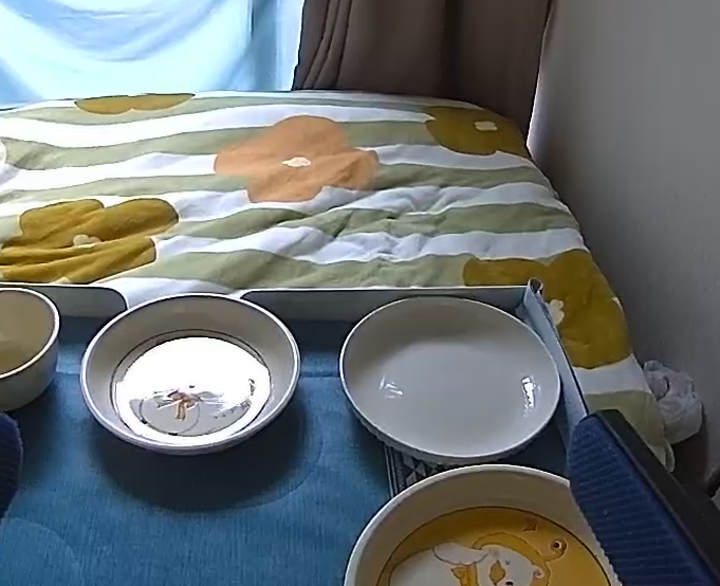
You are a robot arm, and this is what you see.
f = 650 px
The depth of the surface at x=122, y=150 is 114.8 centimeters.
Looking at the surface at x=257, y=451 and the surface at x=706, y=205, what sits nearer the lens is the surface at x=257, y=451.
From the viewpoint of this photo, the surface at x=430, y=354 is 55.6 centimeters away.
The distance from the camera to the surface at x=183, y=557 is 39.2 centimeters.
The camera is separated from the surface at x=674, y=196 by 96.4 centimeters.
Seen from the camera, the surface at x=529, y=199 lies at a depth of 108.8 centimeters.
